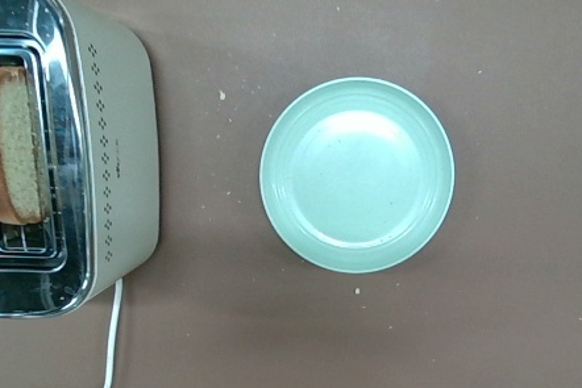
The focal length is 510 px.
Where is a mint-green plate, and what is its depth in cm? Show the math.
Pixel: (358, 157)
Edges: (288, 244), (425, 106)
Span in the image = √((425 - 288)² + (244 - 106)²) = 194 px
True span ≈ 19.8 cm
Depth = focal length × true span / span in the image = 510 × 19.8 / 194 = 52.1 cm
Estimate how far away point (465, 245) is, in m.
0.564
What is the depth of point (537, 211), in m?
0.553
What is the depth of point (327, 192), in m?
0.545
